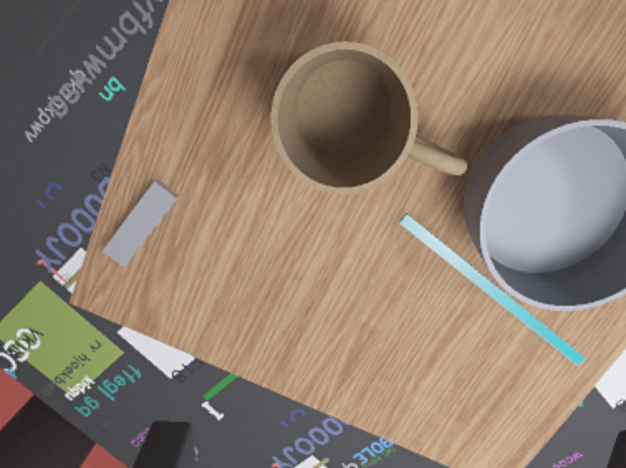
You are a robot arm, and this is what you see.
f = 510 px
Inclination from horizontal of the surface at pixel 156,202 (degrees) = 1°
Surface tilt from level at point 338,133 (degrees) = 0°
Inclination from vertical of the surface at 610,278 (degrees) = 1°
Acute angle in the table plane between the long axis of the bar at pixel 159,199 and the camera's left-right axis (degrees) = 49°
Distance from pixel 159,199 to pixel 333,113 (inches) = 5.3 inches
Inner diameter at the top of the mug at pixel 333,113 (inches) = 2.8 inches
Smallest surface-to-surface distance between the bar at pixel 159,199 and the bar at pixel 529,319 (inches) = 6.2 inches
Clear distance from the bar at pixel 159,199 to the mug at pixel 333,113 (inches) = 3.8 inches
